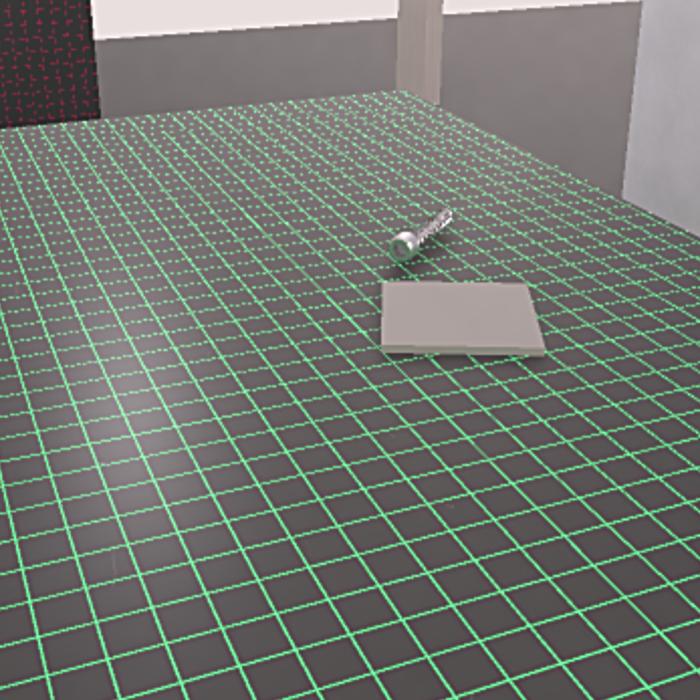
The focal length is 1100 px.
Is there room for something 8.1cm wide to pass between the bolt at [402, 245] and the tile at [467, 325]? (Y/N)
N
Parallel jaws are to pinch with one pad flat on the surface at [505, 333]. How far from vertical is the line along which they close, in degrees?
0
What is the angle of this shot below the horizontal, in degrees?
27
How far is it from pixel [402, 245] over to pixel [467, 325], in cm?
12.0
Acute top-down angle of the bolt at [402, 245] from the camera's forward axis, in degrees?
28
